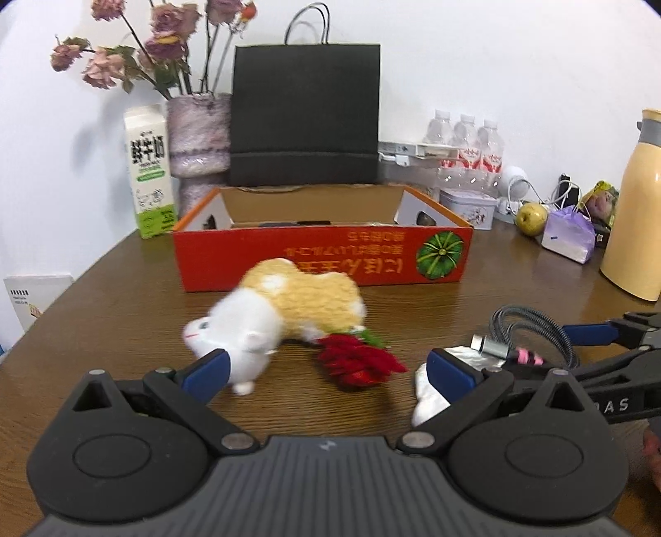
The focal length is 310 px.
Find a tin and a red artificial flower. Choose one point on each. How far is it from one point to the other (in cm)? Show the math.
Tin: pixel (466, 207), depth ≈ 52.5 cm
Red artificial flower: pixel (355, 359), depth ≈ 18.3 cm
Offset in the image plane ≈ 29.9 cm
Depth offset = 52.5 − 18.3 = 34.2 cm
Straight-line distance = √(offset in the image plane² + depth offset²) = √(29.9² + 34.2²) = 45.4 cm
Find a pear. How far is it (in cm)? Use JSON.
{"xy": [530, 215], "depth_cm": 50.3}
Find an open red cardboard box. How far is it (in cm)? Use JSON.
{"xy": [322, 256], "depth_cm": 31.0}
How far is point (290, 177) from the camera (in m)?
0.504
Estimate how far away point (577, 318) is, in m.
0.276
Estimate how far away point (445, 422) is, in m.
0.066
